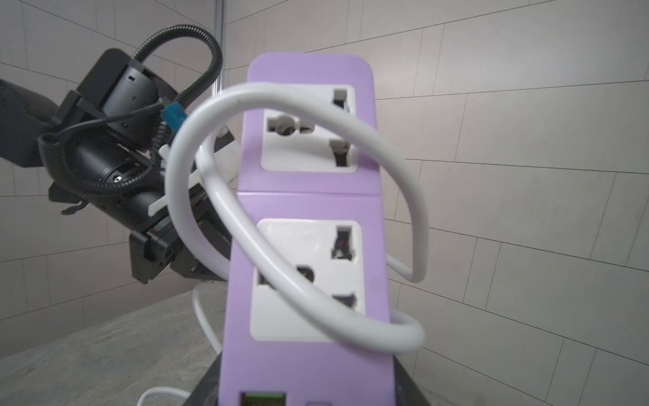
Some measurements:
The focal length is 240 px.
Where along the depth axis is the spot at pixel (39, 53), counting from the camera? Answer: 50.5 cm
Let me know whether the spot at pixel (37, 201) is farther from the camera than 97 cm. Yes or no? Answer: No
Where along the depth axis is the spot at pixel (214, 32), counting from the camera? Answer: 84.8 cm
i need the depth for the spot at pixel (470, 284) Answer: 50.6 cm
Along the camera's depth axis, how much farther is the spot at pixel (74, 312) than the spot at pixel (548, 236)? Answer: 12.9 cm
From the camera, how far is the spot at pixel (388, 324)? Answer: 6.8 cm
